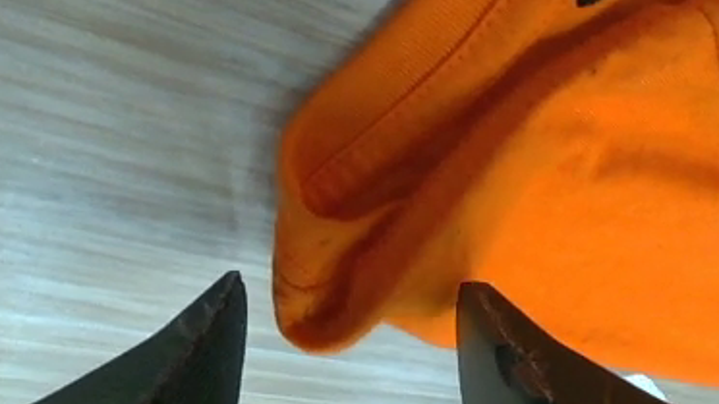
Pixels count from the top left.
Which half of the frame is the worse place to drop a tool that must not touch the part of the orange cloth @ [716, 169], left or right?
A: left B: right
B
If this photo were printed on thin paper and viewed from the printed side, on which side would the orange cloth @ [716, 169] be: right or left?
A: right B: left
A
